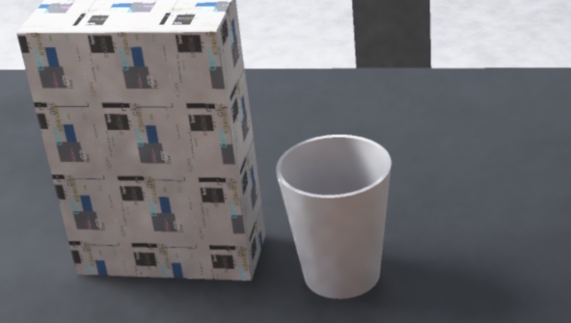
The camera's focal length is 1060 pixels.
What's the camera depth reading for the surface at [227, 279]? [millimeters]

852

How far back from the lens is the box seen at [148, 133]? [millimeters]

788

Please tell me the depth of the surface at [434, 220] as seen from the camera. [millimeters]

896

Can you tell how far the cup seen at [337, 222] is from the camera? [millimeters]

769

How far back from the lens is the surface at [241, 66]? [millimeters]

804

